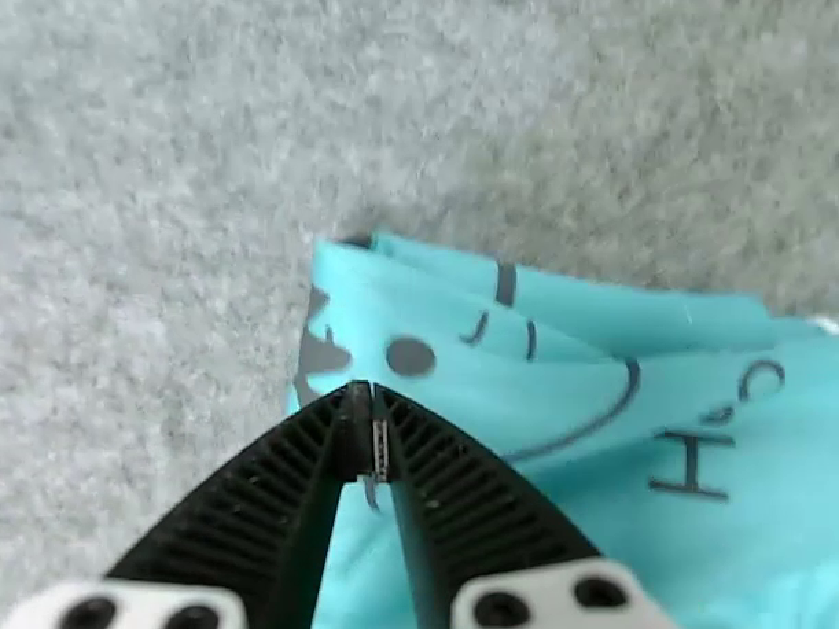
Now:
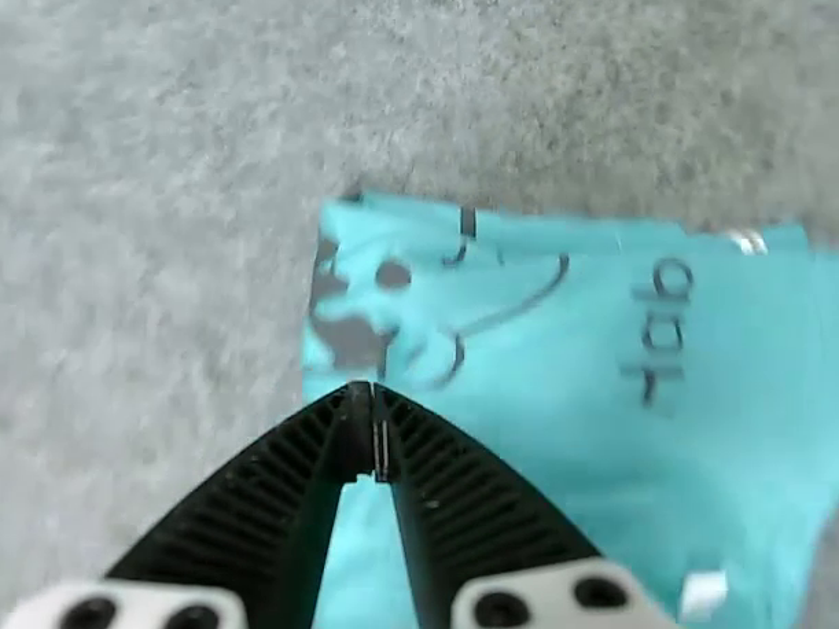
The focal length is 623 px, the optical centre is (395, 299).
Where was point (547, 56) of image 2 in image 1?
[631, 85]
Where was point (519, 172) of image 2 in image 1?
[579, 225]
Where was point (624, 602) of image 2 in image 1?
on the gripper
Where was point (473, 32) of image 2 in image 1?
[544, 44]
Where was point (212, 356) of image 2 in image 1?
[174, 415]
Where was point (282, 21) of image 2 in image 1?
[303, 5]
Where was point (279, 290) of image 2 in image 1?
[267, 341]
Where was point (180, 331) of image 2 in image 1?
[138, 381]
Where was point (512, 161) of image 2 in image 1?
[572, 211]
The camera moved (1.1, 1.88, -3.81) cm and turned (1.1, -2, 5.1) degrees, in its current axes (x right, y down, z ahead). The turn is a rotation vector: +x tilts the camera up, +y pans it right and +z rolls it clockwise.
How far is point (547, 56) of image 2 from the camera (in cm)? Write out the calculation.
Match in image 1: (631, 85)
Lens distortion: small
With the camera's turn undone = (631, 85) rotated by (-1.1, 2, -5.1) degrees = (635, 74)
Shift in x = 635 − 547 = 88 px
Pixels from centre = 635 − 395 = 240 px
Depth = (focal length × move right − pixels from centre × move ahead) / shift = (623 × 1.1 − 240 × (-3.81)) / 88 = (685.3 − (-914.4)) / 88 = 1599.7 / 88 = 18.2 cm
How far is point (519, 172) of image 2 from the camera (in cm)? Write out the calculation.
Match in image 1: (579, 225)
Lens distortion: small
With the camera's turn undone = (579, 225) rotated by (-1.1, 2, -5.1) degrees = (596, 219)
Shift in x = 596 − 519 = 77 px
Pixels from centre = 596 − 395 = 201 px
Depth = (focal length × move right − pixels from centre × move ahead) / shift = (623 × 1.1 − 201 × (-3.81)) / 77 = (685.3 − (-765.81)) / 77 = 1451.11 / 77 = 18.8 cm
